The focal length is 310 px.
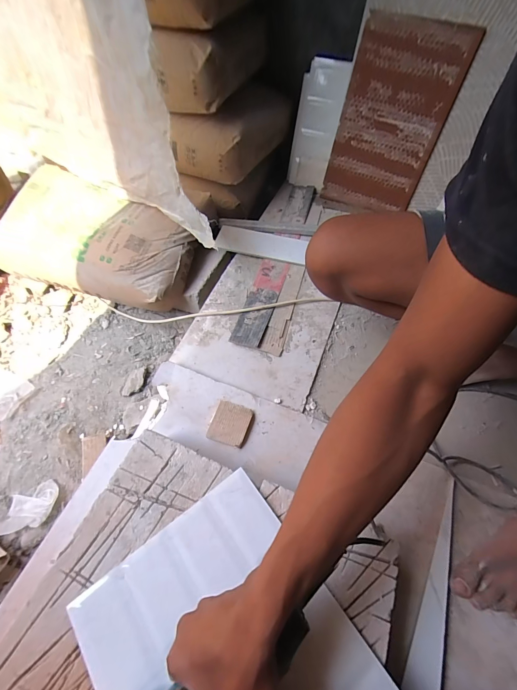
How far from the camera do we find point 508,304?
217mm

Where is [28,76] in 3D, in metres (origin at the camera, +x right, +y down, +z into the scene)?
(-0.521, -0.606, 0.707)

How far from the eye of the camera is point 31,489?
0.625 metres

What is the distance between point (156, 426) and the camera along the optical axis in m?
0.553

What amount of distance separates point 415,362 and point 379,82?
842mm

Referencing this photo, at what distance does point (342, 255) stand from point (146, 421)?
482 millimetres

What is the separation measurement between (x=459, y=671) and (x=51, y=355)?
0.999m

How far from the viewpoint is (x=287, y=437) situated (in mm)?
559

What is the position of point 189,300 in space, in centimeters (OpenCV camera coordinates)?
(-18.0, -11.5, 81.5)

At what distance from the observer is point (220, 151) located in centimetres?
75.5

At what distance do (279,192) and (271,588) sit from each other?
996mm

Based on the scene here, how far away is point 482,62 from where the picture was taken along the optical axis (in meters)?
0.707

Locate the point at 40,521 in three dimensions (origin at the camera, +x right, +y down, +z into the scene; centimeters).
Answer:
(-40.4, 32.6, 57.9)

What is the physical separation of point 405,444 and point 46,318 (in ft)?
3.268

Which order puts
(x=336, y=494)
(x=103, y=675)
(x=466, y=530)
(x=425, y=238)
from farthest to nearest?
1. (x=466, y=530)
2. (x=425, y=238)
3. (x=103, y=675)
4. (x=336, y=494)

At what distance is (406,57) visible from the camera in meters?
0.733

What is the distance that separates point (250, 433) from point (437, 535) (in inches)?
12.83

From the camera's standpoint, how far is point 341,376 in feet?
2.095

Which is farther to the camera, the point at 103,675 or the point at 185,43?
the point at 185,43

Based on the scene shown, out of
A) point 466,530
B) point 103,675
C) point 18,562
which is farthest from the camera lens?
point 18,562

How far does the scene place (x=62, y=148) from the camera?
821 mm

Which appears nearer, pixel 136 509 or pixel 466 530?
pixel 136 509

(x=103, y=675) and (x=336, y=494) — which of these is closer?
(x=336, y=494)
